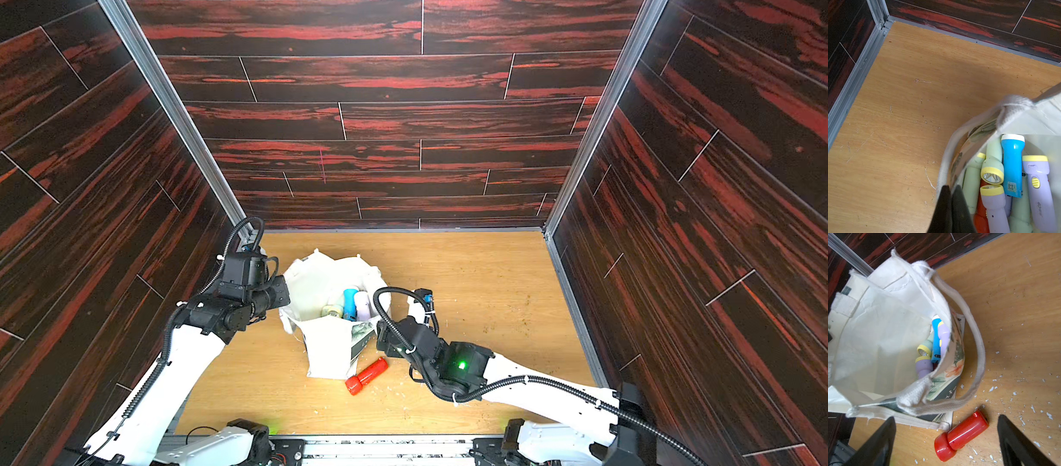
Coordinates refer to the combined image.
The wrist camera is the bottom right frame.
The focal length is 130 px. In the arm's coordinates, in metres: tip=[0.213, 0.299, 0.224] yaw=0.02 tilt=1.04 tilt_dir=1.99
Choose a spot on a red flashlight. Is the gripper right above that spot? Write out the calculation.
Red flashlight: at (963, 434)
Where the gripper would land: (1004, 421)
Offset right in the image ≈ -0.076 m
Offset up in the image ≈ -0.024 m
Image right, in the arm's axes = (cos(yaw), sin(yaw)) = (cos(0.02), sin(0.02)) = (1.000, 0.020)
Image up, in the arm's axes = (-sin(yaw), cos(yaw)) = (-0.020, 1.000)
Move = offset right * image right + offset up * image up = -0.076 * (1.000, 0.020) + (-0.024) * (-0.020, 1.000) = (-0.076, -0.026) m
New position = tip + move = (0.213, 0.299) + (-0.076, -0.026) = (0.137, 0.273) m
Length of the move = sqrt((-0.076)^2 + (-0.026)^2) = 0.080 m
Lined up (within 0.02 m)? 0.080 >= 0.02, so no
